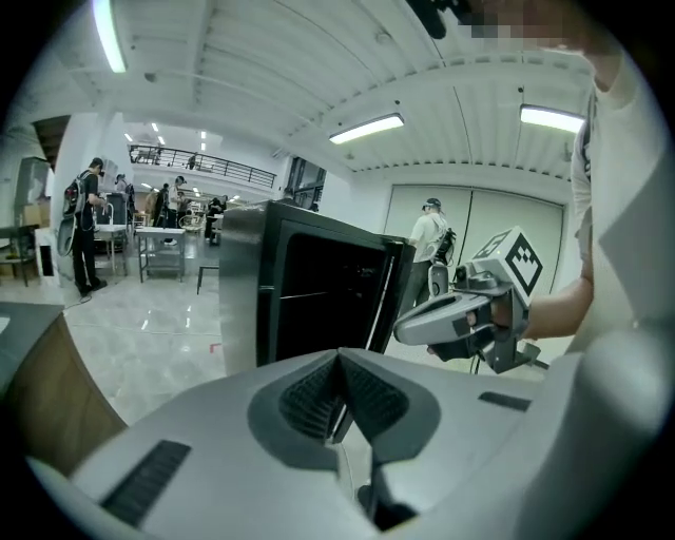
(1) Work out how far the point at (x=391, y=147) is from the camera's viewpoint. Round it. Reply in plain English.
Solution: The depth of the point at (x=391, y=147) is 8 feet.
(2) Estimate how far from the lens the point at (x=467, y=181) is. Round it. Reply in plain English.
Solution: The depth at the point at (x=467, y=181) is 7 feet.
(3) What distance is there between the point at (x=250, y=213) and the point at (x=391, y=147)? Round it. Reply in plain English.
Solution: The actual distance between the point at (x=250, y=213) and the point at (x=391, y=147) is close to 10 feet.
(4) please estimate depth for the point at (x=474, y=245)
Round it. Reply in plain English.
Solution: The point at (x=474, y=245) appears at a camera distance of 7 feet.
